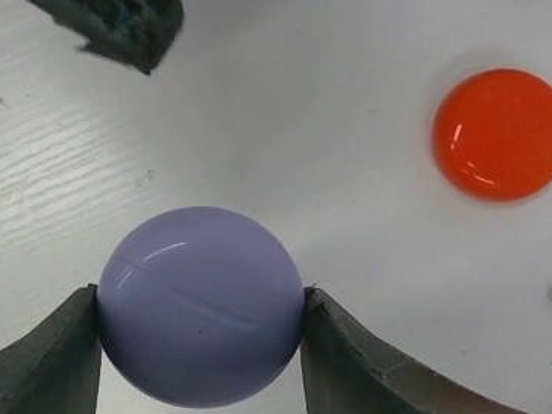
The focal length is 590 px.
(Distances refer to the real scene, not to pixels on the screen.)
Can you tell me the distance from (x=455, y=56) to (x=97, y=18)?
0.587 ft

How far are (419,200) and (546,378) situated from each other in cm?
8.5

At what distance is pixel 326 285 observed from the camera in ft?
0.77

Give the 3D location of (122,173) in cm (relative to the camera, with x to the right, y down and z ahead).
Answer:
(-6.1, -1.3, 23.1)

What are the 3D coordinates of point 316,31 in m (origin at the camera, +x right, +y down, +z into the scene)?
(0.015, -0.069, 0.240)

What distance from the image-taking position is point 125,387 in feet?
0.74

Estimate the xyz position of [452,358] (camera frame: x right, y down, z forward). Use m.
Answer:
(0.068, 0.059, 0.236)

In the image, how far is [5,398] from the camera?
0.247 feet

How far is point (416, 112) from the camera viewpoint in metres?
0.24

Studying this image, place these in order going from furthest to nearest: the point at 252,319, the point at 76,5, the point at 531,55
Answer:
the point at 531,55 → the point at 252,319 → the point at 76,5

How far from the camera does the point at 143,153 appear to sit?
23.2cm

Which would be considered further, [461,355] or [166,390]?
[461,355]

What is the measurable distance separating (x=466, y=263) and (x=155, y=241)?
0.15m

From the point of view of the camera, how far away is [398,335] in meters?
0.23

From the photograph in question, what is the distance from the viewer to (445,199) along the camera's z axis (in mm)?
239

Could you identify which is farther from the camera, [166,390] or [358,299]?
[358,299]

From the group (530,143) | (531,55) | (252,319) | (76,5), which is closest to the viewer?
(76,5)

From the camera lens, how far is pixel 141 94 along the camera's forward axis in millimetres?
233

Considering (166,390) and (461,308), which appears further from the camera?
(461,308)

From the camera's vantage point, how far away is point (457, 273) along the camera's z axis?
23.8cm

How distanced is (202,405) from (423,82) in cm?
16.0

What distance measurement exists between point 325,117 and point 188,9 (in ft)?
0.23

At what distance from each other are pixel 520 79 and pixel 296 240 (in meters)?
0.10
